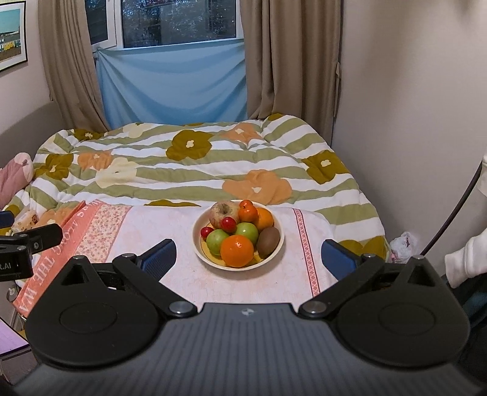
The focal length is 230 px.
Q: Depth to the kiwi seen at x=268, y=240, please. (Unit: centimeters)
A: About 44.3 centimeters
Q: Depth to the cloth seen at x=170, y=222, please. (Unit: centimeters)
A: About 53.9 centimeters
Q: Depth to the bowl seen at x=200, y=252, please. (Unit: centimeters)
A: About 44.1 centimeters
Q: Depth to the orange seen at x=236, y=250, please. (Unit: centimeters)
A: About 39.4 centimeters
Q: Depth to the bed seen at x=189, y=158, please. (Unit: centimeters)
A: About 107.9 centimeters
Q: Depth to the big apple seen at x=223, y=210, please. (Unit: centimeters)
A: About 48.4 centimeters
